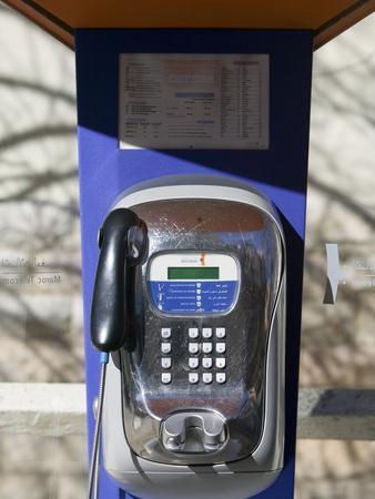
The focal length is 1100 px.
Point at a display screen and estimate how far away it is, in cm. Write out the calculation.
Pixel: (192, 273)
Edges: (168, 273), (218, 273)
Apparent size = 218 - 168 = 50 px
Physical size: about 7.3 cm
Depth = focal length * physical size / apparent size = 1100 * 7.3 / 50 = 160.6 cm
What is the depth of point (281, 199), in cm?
174.6
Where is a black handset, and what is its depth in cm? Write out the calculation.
Pixel: (117, 279)
Edges: (107, 352), (125, 209)
Apparent size = sqrt((125 - 107)^2 + (352 - 209)^2) = 144 px
Physical size: about 20.7 cm
Depth = focal length * physical size / apparent size = 1100 * 20.7 / 144 = 158.1 cm
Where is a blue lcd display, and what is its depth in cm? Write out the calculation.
Pixel: (193, 296)
Edges: (151, 295), (235, 296)
Apparent size = sqrt((235 - 151)^2 + (296 - 295)^2) = 84 px
Physical size: about 12.3 cm
Depth = focal length * physical size / apparent size = 1100 * 12.3 / 84 = 161.1 cm
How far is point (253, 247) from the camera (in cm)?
161.9
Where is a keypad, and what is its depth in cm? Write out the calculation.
Pixel: (196, 355)
Edges: (161, 354), (225, 357)
Apparent size = sqrt((225 - 161)^2 + (357 - 354)^2) = 64 px
Physical size: about 9.3 cm
Depth = focal length * physical size / apparent size = 1100 * 9.3 / 64 = 159.8 cm
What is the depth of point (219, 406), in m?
1.59
